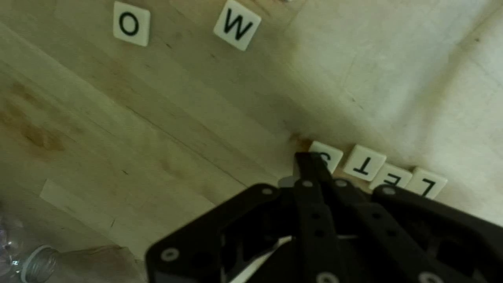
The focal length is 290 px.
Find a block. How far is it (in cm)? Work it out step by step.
Pixel: (238, 22)
Endpoints: (220, 15), (253, 34)
Size in pixels = √((253 − 220)² + (34 − 15)²) = 38 px
Actual size ≈ 1.9 cm
Depth = focal length × actual size / size in pixels = 290 × 1.9 / 38 = 14.5 cm
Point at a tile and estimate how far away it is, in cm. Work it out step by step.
Pixel: (366, 159)
Endpoints: (348, 157), (379, 169)
Size in pixels = √((379 − 348)² + (169 − 157)²) = 33 px
Actual size ≈ 1.9 cm
Depth = focal length × actual size / size in pixels = 290 × 1.9 / 33 = 16.7 cm
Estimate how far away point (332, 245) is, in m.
0.082
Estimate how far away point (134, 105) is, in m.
0.179
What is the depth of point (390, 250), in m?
0.079
